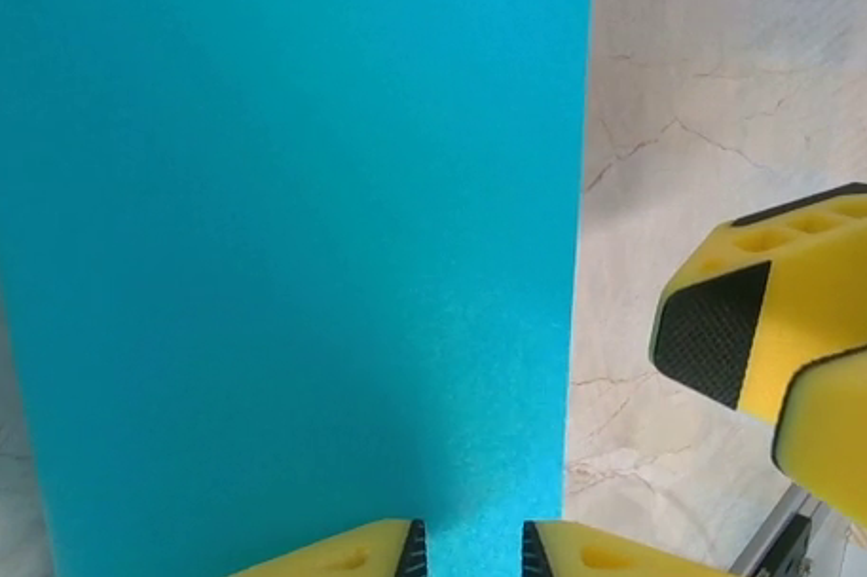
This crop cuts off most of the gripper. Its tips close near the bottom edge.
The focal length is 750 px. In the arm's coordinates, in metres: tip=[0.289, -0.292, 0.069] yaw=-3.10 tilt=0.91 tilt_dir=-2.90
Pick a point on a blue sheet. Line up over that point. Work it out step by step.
Blue sheet: at (277, 148)
Spot straight below the gripper: (388, 515)
Offset right in the picture ≈ -0.008 m
Offset up in the picture ≈ 0.050 m
Picture right, in the arm's axes = (cos(yaw), sin(yaw)) = (cos(-3.10), sin(-3.10)) = (-0.999, -0.042)
Picture up, in the arm's axes = (-sin(yaw), cos(yaw)) = (0.042, -0.999)
Move = offset right × picture right + offset up × picture up = -0.008 × (-0.999, -0.042) + 0.050 × (0.042, -0.999) = (0.010, -0.050) m
Target = tip + move = (0.289, -0.292) + (0.010, -0.050) = (0.299, -0.342) m
Distance to move = √(0.010² + (-0.050)²) = 0.051 m
Lined up before the move (within 0.02 m)? 0.051 ≥ 0.02, so no
